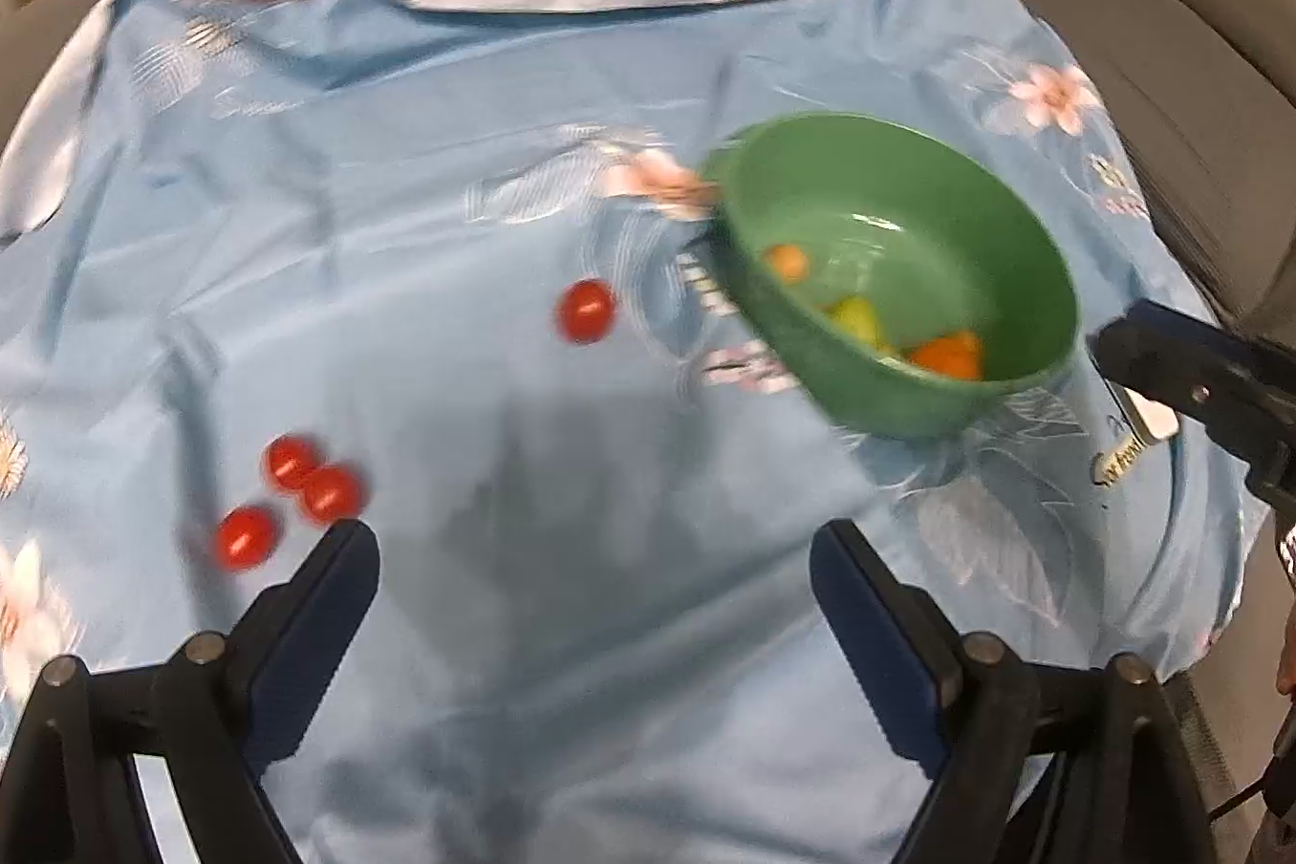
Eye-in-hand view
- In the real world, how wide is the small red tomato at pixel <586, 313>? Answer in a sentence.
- A gripper closing on the small red tomato at pixel <586, 313> needs an opening of about 1.1 in.
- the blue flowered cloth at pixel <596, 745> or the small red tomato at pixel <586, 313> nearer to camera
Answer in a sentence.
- Comparing how far the blue flowered cloth at pixel <596, 745> and the small red tomato at pixel <586, 313> are from the camera, the nearer is the blue flowered cloth.
